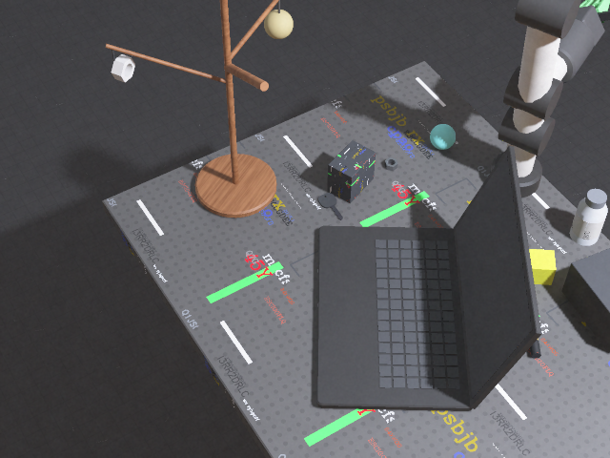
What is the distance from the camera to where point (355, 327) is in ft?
4.952

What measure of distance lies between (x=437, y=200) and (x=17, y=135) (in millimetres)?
1643

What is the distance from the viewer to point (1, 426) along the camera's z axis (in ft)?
7.745

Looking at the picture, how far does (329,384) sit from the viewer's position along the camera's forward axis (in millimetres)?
1449

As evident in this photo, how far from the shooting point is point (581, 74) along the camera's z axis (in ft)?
10.235

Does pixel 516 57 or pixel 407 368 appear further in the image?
pixel 516 57

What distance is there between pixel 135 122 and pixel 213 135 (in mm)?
230

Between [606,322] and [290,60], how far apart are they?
1856 mm

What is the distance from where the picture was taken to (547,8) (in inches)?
53.70

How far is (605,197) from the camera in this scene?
1.565m

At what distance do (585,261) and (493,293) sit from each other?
0.576 feet

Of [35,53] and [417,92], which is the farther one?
[35,53]

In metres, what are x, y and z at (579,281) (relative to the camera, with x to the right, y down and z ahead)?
(0.398, 0.077, 1.507)

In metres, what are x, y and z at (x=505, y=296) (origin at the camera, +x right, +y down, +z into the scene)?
(0.268, 0.090, 1.390)

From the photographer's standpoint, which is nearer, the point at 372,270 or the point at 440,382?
the point at 440,382

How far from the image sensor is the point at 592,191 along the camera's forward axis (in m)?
1.572

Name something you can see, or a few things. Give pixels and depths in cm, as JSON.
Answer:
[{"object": "laptop", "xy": [427, 306], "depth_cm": 153.4}, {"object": "box", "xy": [351, 171], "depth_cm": 163.4}]

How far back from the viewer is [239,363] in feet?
4.869
